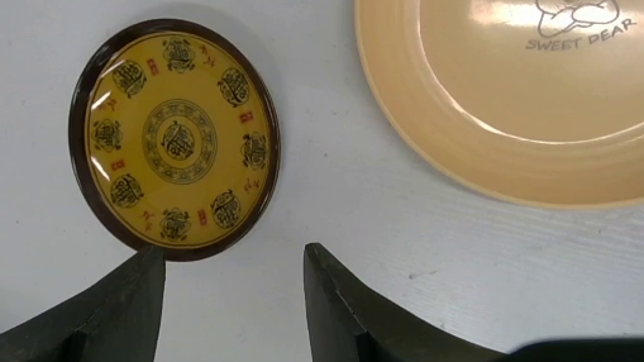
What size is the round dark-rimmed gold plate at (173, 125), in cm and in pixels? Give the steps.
Actual size ≈ 15.0 cm
Opposite edges: (173, 19), (173, 260)
Apparent size = 260 - 19 = 241 px
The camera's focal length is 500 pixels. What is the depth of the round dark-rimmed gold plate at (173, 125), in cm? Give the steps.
Distance = focal length × actual size / apparent size = 500 × 15.0 / 241 = 31.1 cm
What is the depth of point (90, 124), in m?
0.34
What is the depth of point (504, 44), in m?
0.25
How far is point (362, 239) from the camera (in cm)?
29.7
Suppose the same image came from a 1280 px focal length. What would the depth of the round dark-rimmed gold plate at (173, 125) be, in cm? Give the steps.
Distance = focal length × actual size / apparent size = 1280 × 15.0 / 241 = 79.7 cm
